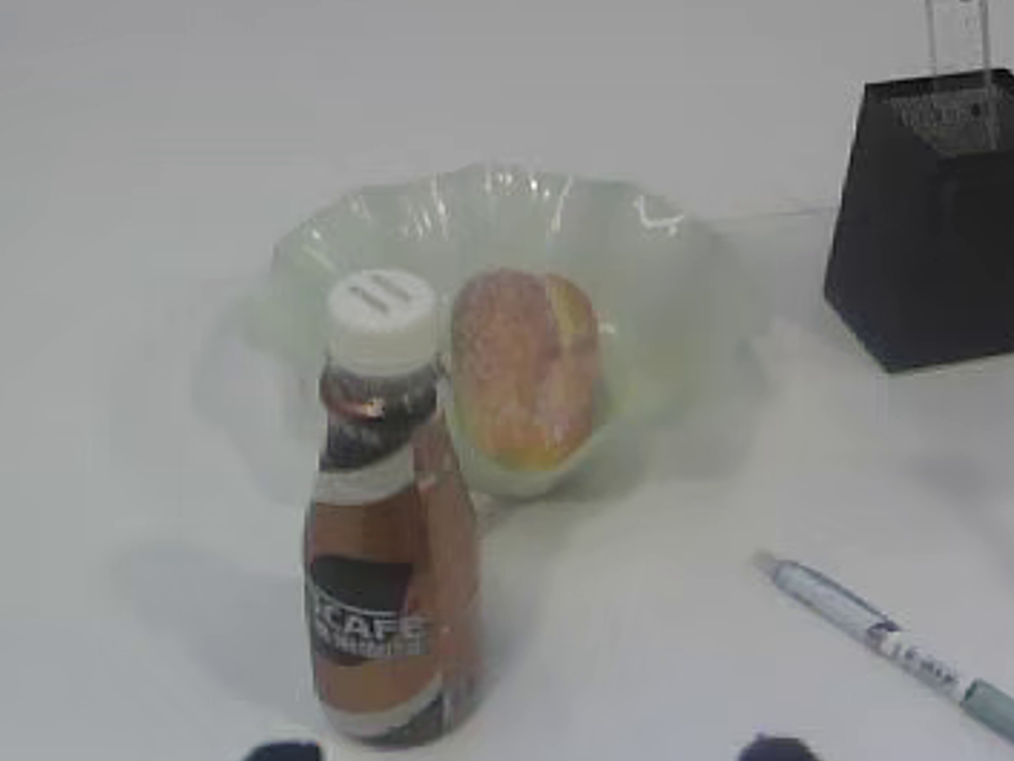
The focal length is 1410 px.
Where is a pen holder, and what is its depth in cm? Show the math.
Position in the image: (963, 173)
Edge pixels: (923, 366), (985, 77)
Apparent span = sqrt((985 - 923)^2 + (366 - 77)^2) = 296 px
True span ≈ 13.0 cm
Distance from the camera = focal length * true span / apparent span = 1410 * 13.0 / 296 = 61.9 cm
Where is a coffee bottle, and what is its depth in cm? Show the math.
Position in the image: (389, 544)
Edge pixels: (311, 508), (469, 508)
Apparent span = 469 - 311 = 158 px
True span ≈ 4.9 cm
Distance from the camera = focal length * true span / apparent span = 1410 * 4.9 / 158 = 43.7 cm
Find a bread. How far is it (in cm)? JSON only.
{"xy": [521, 328], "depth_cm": 56.4}
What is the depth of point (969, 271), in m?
0.622
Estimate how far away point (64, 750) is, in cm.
48.0
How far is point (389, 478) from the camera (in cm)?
41.3
